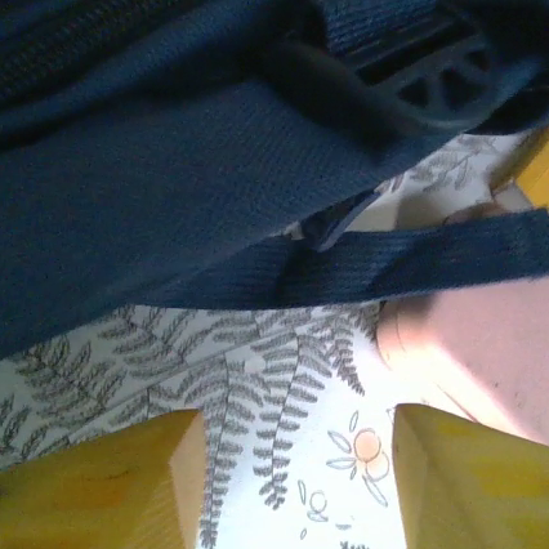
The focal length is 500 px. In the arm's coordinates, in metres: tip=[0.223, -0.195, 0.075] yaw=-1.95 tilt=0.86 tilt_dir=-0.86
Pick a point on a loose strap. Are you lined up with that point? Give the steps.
Loose strap: pixel (415, 263)
Where the gripper would land if lowered straight down: (202, 421)
Offset right in the image ≈ 0.058 m
Offset up in the image ≈ 0.047 m
Image right, in the arm's axes = (cos(yaw), sin(yaw)) = (cos(-1.95), sin(-1.95)) = (-0.370, -0.929)
Image up, in the arm's axes = (-sin(yaw), cos(yaw)) = (0.929, -0.370)
Move = offset right × image right + offset up × image up = 0.058 × (-0.370, -0.929) + 0.047 × (0.929, -0.370) = (0.022, -0.071) m
Target = tip + move = (0.223, -0.195) + (0.022, -0.071) = (0.245, -0.266) m
Distance to move = √(0.022² + (-0.071)²) = 0.074 m
Lined up (within 0.02 m)? 0.074 ≥ 0.02, so no
